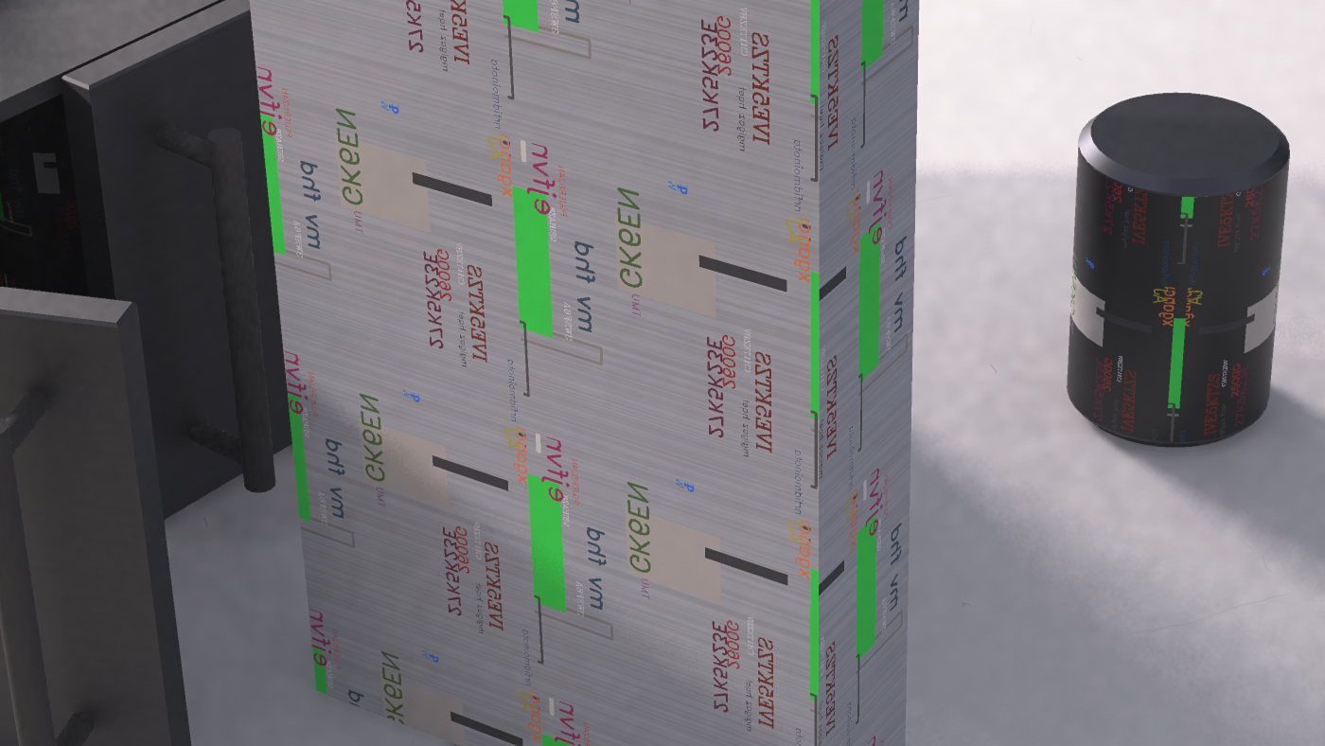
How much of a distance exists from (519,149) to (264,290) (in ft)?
0.877

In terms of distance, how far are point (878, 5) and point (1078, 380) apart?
360 millimetres

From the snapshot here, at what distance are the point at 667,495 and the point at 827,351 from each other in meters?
0.079

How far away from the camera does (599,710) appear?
1012 millimetres

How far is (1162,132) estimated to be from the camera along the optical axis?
3.835ft

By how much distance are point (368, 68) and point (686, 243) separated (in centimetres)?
10.9

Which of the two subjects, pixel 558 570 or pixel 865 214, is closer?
pixel 865 214

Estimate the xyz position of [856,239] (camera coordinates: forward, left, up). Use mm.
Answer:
(898, -53, 36)

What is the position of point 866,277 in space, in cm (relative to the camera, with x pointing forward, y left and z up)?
(91.0, -5.6, 2.6)

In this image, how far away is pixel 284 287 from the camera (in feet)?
3.285

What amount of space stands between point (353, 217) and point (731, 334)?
0.425ft

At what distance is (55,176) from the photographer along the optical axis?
118.5 cm

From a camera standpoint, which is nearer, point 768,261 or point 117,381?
point 768,261

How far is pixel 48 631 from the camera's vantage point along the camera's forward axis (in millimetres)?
1007

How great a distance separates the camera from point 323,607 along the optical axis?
1061 millimetres

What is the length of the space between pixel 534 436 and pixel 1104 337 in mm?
289

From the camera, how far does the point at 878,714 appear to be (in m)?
1.000

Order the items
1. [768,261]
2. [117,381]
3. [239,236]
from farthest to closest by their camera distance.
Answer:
[239,236], [117,381], [768,261]

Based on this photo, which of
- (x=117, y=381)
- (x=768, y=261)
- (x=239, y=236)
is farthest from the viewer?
(x=239, y=236)

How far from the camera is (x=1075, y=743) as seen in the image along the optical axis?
1.051m

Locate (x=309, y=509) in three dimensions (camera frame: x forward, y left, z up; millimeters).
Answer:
(1042, 111, -43)

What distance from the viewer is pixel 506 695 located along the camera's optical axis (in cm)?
103.2
